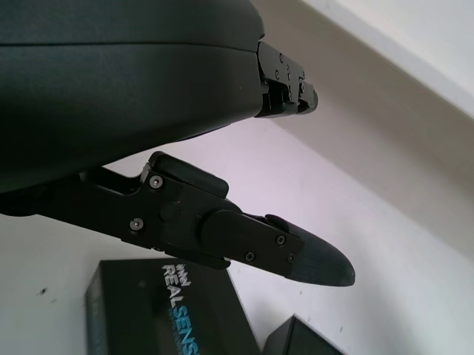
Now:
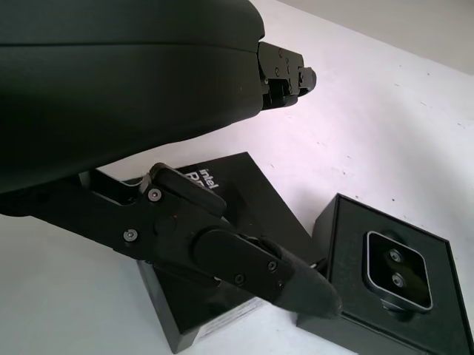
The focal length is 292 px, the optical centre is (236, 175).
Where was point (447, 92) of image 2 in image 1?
[393, 235]
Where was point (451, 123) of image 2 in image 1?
[395, 263]
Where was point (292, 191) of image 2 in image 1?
[252, 302]
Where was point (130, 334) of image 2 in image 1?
out of view
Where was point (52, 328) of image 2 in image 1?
out of view
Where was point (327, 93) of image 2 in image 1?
[296, 214]
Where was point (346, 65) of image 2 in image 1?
[315, 192]
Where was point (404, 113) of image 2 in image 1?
[357, 246]
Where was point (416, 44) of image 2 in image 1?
[372, 187]
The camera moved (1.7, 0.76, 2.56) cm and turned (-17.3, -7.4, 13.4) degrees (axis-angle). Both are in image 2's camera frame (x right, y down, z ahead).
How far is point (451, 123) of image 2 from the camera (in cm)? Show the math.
Same point in image 1: (395, 263)
Lens distortion: small
With the camera's turn undone = (395, 263) rotated by (17.3, 7.4, -13.4) degrees = (450, 131)
Shift in y = 131 - 123 = 8 px, too small to triangulate
Depth by eye: about 33.0 cm
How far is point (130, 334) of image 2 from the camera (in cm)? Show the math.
Same point in image 1: out of view, so can't triangulate
Depth by eye: about 14.5 cm
